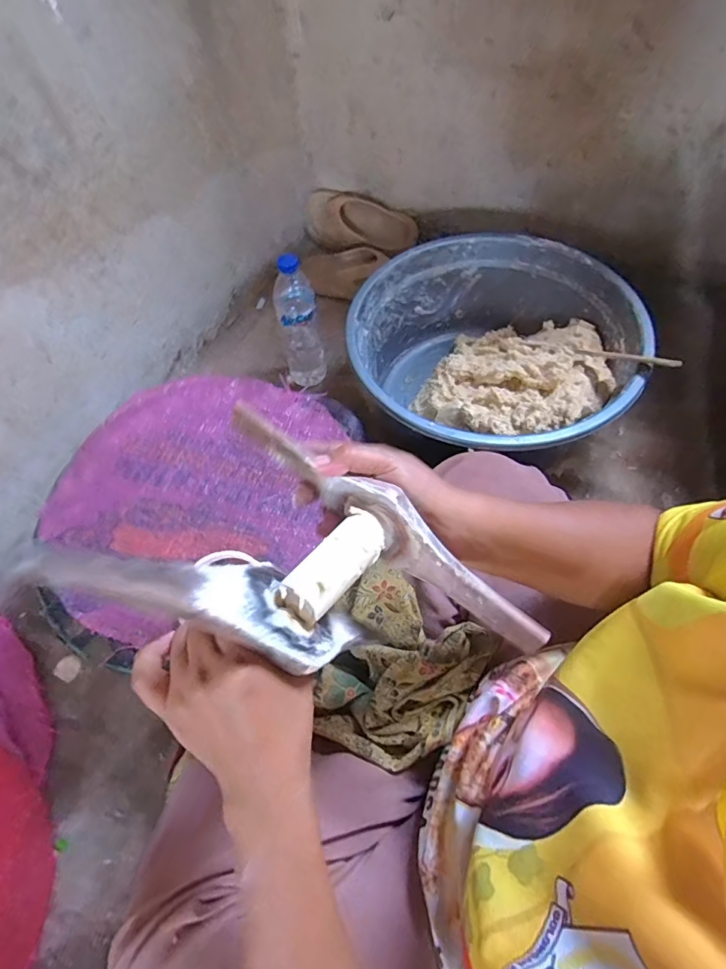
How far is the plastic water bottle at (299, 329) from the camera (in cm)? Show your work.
Opposite edges: (284, 253), (311, 388)
Actual span ≈ 22.7 cm
Span in the image = sqrt((311 - 284)^2 + (388 - 253)^2) = 138 px
Focal length ≈ 480 px
Depth = focal length * actual span / span in the image = 480 * 22.7 / 138 = 79.0 cm
